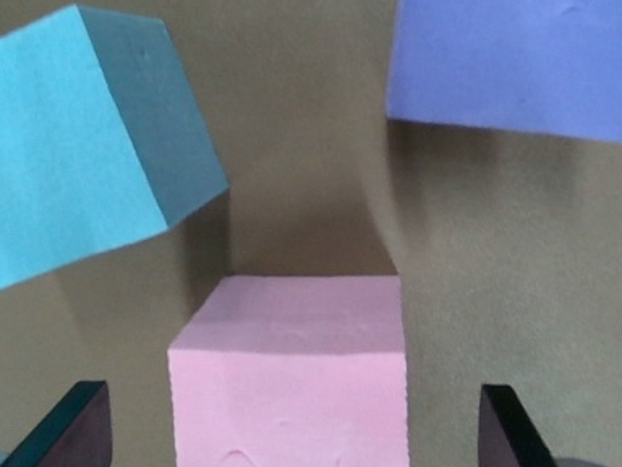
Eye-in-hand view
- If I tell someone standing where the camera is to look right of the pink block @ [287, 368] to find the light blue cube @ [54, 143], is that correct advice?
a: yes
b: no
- b
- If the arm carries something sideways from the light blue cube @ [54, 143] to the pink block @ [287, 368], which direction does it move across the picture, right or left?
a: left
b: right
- b
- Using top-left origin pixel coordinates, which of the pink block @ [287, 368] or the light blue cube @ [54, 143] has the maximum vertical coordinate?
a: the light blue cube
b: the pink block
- b
